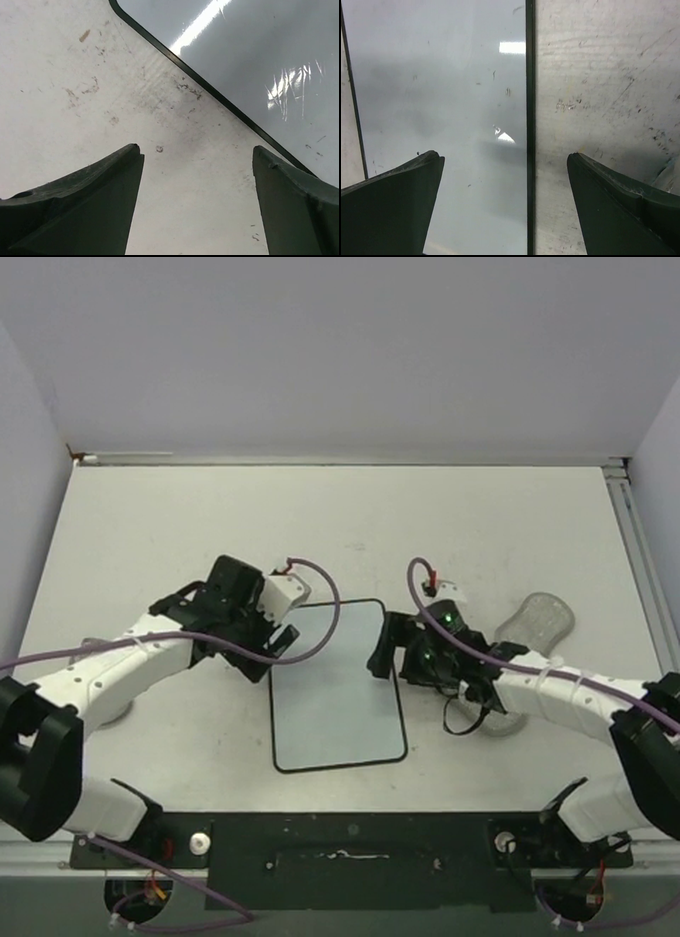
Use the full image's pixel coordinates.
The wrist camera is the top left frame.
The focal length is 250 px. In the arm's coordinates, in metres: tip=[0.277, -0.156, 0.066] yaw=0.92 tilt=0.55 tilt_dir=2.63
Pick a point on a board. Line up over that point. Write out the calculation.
Board: pixel (317, 55)
Going straight down, the gripper lands at: (205, 117)
Gap right in the image ≈ 0.081 m
Gap up in the image ≈ 0.052 m
Image right, in the arm's axes = (cos(yaw), sin(yaw)) = (cos(0.92), sin(0.92)) = (0.606, 0.796)
Image up, in the arm's axes = (-sin(yaw), cos(yaw)) = (-0.796, 0.606)
Move = gap right × image right + gap up × image up = 0.081 × (0.606, 0.796) + 0.052 × (-0.796, 0.606) = (0.008, 0.096) m
New position = tip + move = (0.277, -0.156) + (0.008, 0.096) = (0.285, -0.060) m
Distance to move = √(0.008² + 0.096²) = 0.096 m
Already lined up (within 0.02 m)? 0.096 ≥ 0.02, so no
